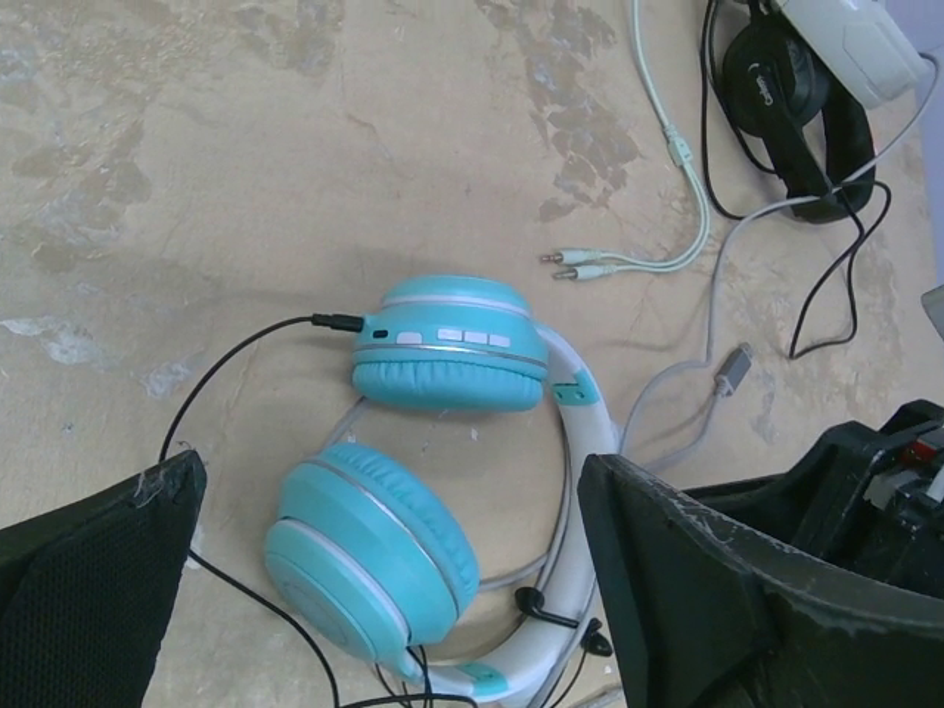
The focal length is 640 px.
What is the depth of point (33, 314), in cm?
24.0
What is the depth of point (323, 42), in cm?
32.3
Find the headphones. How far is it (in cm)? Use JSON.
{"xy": [779, 84], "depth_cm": 46.3}
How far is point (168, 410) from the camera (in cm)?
26.2
